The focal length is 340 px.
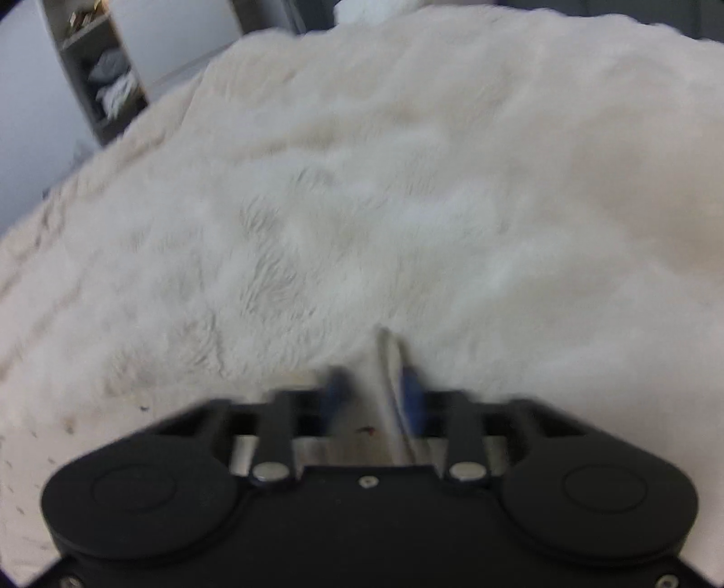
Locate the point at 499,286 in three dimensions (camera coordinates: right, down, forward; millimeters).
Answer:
(51, -3, 128)

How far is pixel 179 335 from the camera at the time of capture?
0.565 ft

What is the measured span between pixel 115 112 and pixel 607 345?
6.557ft

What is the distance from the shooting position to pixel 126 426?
0.142 metres

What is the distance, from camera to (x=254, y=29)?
1.247 meters

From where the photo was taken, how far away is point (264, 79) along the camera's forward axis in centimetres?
51.5

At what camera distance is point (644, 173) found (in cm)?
10.6

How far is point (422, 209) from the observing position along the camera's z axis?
169mm

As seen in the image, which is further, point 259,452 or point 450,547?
point 259,452

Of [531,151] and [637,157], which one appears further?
[531,151]

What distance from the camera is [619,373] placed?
0.291 ft

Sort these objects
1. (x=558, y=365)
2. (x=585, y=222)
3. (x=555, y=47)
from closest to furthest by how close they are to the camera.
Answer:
1. (x=558, y=365)
2. (x=585, y=222)
3. (x=555, y=47)

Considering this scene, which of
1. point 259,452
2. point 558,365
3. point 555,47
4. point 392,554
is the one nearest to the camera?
point 392,554

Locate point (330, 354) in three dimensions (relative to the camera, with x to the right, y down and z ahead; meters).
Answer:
(-0.017, 0.025, 0.139)

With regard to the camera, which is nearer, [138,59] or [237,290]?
[237,290]

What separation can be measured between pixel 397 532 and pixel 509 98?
213 mm

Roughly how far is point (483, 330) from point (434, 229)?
0.198ft

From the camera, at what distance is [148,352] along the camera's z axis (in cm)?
17.2

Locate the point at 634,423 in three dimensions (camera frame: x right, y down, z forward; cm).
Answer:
(8.5, 4.2, 7.8)

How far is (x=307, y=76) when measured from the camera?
0.371 m

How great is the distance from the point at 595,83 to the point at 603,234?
0.091 meters

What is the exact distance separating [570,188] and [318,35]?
565 mm

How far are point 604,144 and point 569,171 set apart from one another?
2.4cm
